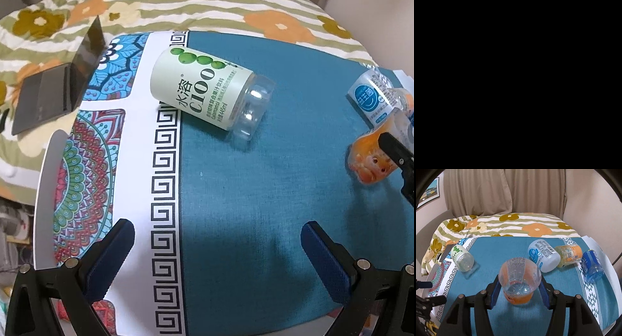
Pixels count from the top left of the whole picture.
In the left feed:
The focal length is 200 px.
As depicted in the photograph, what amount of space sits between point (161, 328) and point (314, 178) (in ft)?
0.69

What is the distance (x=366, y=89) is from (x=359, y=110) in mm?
44

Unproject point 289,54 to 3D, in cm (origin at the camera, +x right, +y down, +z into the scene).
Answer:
(12.7, -18.0, 25.7)

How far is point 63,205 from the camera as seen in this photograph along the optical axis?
0.15 metres

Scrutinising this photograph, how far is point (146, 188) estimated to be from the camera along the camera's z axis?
175 mm

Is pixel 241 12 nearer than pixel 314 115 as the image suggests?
No

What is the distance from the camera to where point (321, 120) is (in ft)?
0.70

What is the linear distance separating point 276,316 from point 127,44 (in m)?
0.39

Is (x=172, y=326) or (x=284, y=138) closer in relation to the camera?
(x=172, y=326)

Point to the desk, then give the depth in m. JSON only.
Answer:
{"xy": [252, 230], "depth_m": 0.166}

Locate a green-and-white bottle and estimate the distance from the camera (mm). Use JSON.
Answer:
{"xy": [210, 95], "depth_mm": 152}

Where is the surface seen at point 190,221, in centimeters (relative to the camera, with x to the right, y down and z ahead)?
(-1.5, 4.6, 16.7)

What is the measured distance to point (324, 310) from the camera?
0.14 m

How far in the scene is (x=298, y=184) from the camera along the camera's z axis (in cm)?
18.3

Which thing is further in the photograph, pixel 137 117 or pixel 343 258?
pixel 137 117

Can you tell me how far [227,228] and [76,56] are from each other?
73.4 cm

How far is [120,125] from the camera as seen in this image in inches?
7.68

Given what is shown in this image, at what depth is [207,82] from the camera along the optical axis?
150 millimetres

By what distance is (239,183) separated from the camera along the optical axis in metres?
0.18
